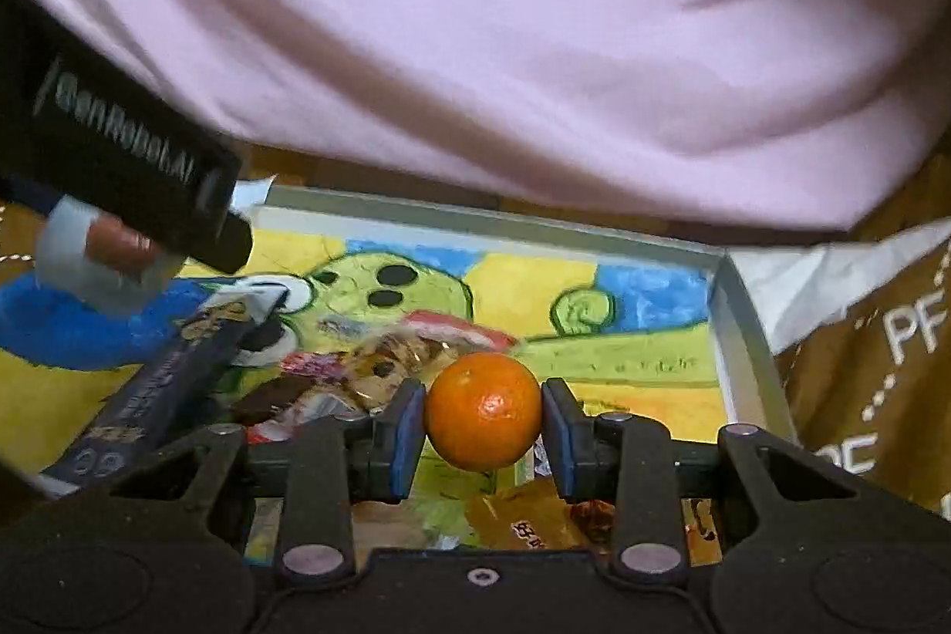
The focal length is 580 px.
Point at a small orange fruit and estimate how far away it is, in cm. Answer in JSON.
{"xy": [483, 406], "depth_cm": 12.8}
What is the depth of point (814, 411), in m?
0.217
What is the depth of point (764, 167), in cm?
34.6
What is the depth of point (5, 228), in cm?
28.5
